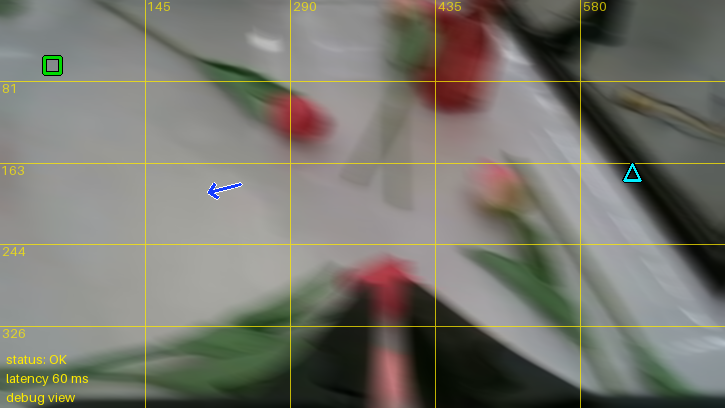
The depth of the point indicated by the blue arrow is 35.4 centimetres.
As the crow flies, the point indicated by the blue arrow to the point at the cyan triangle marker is 38.5 centimetres.
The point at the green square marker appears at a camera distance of 43.1 centimetres.
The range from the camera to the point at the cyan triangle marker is 43.7 centimetres.
